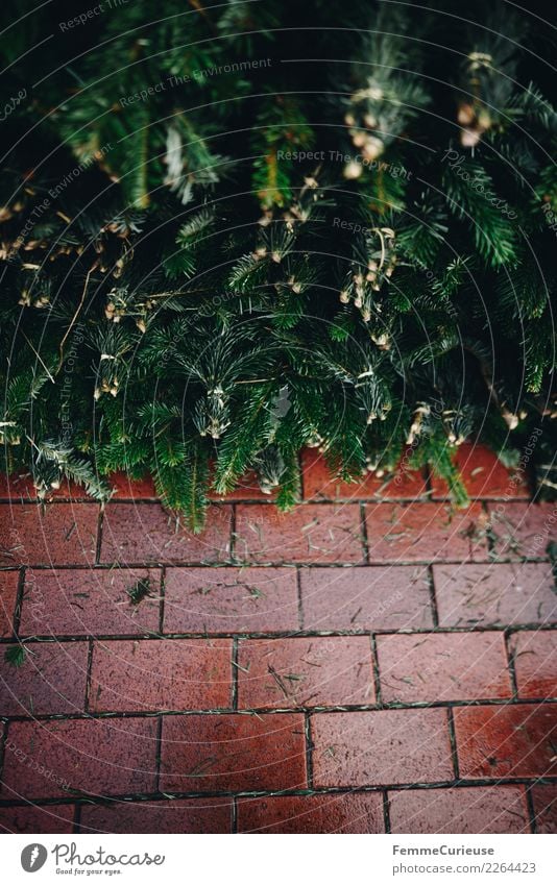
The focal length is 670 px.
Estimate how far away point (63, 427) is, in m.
0.95
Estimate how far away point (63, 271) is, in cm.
81.7
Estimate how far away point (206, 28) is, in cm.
62.2
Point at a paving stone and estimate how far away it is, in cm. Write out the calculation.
Pixel: (159, 816)
Edges: (80, 819), (231, 814)
Apparent span = sqrt((231 - 80)^2 + (819 - 814)^2) = 151 px
True span: about 20.0 cm
Depth = focal length * true span / apparent span = 670 * 20.0 / 151 = 88.7 cm
